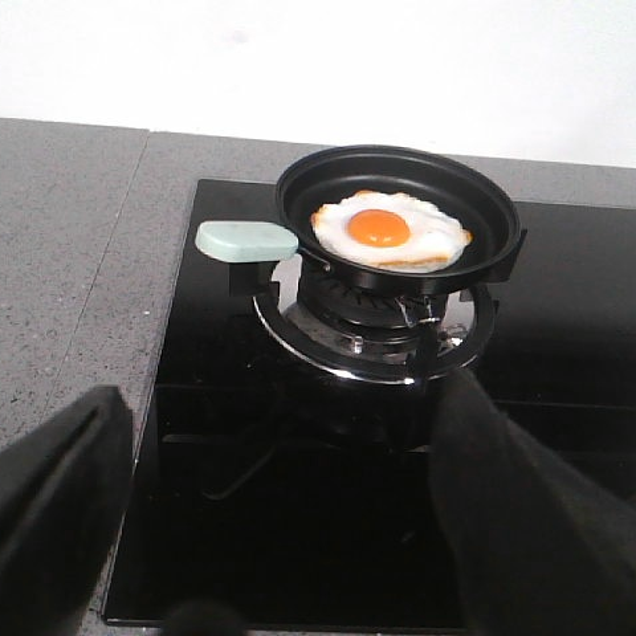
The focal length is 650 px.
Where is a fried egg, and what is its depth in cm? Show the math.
Pixel: (396, 232)
Edge pixels: (315, 212), (463, 249)
Span in the image = √((463 - 315)² + (249 - 212)²) = 153 px
Real span ≈ 10.4 cm
Distance = focal length · real span / span in the image = 650 · 10.4 / 153 = 44.2 cm
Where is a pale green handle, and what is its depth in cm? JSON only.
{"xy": [232, 241], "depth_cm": 33.7}
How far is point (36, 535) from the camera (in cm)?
7.9
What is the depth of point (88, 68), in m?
0.646
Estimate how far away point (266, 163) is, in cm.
65.6
